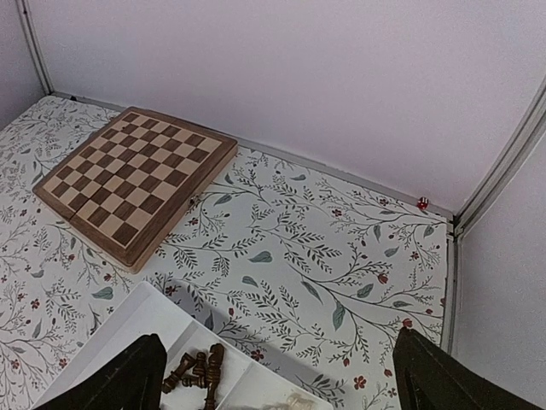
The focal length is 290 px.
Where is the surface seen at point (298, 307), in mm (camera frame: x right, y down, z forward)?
(30, 132, 349)

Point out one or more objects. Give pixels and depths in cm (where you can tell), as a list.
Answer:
- chessboard [135, 181]: 43.0 cm
- tray [129, 334]

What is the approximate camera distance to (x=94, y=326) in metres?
0.302

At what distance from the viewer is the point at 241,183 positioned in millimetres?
479

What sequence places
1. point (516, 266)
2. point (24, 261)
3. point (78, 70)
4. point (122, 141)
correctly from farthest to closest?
1. point (78, 70)
2. point (122, 141)
3. point (24, 261)
4. point (516, 266)

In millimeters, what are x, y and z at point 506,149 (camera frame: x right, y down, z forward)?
(374, -87, 360)

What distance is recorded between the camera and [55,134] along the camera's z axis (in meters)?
0.543

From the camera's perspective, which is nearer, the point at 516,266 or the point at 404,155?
the point at 516,266

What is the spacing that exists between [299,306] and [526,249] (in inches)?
12.39

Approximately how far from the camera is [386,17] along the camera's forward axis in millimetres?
320

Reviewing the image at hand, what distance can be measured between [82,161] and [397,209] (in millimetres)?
573

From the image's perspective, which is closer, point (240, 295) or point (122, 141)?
point (240, 295)

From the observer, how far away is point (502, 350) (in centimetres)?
24.5

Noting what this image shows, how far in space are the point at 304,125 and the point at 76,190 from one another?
1.358ft

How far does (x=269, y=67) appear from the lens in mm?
446

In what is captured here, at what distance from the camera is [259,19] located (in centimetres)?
38.9

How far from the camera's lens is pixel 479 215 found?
0.435 metres

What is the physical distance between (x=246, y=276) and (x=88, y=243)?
0.250 m
